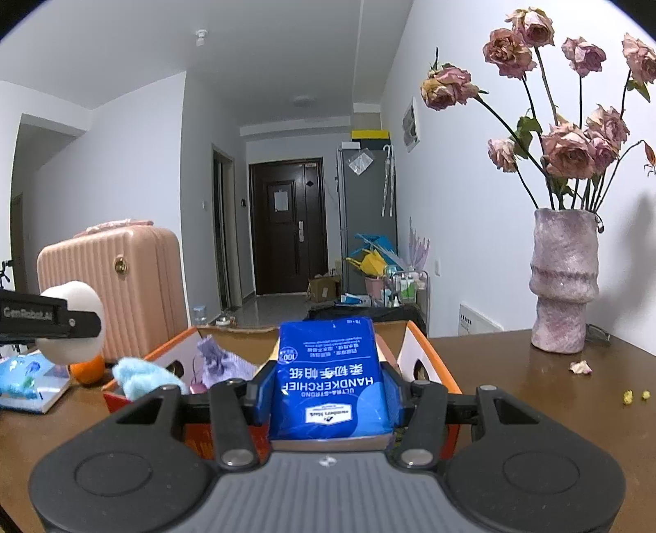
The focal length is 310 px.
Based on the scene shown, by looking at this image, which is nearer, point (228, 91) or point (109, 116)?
point (109, 116)

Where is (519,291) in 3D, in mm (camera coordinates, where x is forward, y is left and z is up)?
(879, -637, 15)

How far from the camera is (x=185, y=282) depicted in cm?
260.6

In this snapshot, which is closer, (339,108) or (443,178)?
(443,178)

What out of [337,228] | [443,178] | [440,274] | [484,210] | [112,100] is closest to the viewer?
[484,210]

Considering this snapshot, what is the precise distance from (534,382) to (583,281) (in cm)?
18.7

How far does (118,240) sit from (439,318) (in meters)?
1.723

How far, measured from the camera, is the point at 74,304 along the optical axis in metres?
0.158

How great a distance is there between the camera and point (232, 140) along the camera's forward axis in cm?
379.1

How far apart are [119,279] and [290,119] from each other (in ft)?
14.538

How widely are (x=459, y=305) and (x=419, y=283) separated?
0.488 metres

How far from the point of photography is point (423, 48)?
4.454 feet

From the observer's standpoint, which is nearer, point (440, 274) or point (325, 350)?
point (325, 350)

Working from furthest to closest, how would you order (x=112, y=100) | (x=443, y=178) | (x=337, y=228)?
(x=337, y=228)
(x=112, y=100)
(x=443, y=178)

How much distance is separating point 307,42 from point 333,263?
3285 mm

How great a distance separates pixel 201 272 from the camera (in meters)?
2.973

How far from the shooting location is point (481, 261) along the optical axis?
1.178 meters

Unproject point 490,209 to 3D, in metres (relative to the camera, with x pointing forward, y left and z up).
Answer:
(1.048, -0.633, 0.341)

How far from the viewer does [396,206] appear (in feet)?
9.375

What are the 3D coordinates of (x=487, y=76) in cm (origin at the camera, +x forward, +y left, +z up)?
(81.1, -59.7, 82.8)

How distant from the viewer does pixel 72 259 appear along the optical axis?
39.1 cm

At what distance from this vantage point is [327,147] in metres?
4.347

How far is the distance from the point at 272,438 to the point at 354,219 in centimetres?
293.4
